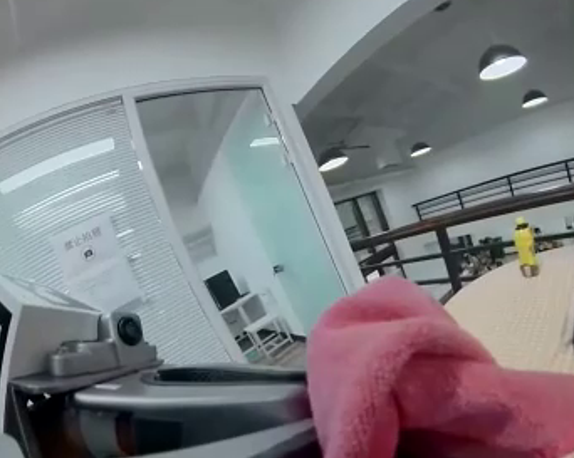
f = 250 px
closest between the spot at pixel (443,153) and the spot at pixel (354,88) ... The spot at pixel (354,88).
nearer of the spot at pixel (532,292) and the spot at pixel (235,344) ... The spot at pixel (532,292).
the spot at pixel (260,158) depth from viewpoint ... 247 centimetres.
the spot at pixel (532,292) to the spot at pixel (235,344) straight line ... 160 centimetres.
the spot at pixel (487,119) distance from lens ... 520 centimetres.
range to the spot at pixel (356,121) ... 608 centimetres.
